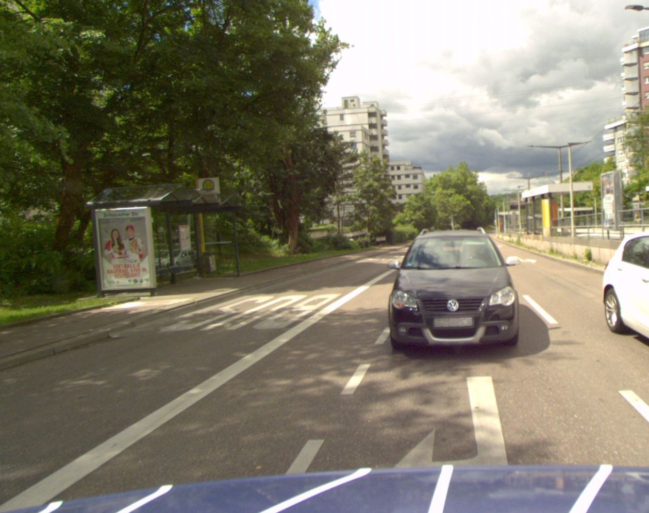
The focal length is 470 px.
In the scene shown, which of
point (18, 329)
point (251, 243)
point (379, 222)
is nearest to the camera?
point (18, 329)

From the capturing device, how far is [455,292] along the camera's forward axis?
5.50 m

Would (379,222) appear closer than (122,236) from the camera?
No

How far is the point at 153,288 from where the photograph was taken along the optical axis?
13.1 metres

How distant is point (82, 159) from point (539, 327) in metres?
13.9

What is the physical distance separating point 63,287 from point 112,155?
5.98 meters

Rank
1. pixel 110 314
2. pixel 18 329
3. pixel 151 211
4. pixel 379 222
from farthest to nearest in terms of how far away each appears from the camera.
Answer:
1. pixel 379 222
2. pixel 151 211
3. pixel 110 314
4. pixel 18 329

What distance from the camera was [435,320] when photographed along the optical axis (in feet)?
17.1

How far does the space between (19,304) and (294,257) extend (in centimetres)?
1520

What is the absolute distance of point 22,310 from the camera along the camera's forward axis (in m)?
13.9

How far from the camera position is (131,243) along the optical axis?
13031 millimetres

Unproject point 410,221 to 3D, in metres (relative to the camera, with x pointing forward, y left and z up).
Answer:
(72.56, -14.00, 5.34)

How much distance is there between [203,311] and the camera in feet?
37.5

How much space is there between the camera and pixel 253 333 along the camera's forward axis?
8753 millimetres

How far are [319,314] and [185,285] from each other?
810 centimetres

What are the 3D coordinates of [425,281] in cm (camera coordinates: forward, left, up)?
(606, -137, -33)

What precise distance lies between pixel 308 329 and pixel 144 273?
6.02 m

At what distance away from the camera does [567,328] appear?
6.76 metres

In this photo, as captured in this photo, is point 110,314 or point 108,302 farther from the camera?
point 108,302

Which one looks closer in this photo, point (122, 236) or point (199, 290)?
point (122, 236)

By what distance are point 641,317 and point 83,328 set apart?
362 inches

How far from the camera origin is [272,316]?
1022 centimetres

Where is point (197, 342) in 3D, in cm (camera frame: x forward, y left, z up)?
(830, 182, -134)
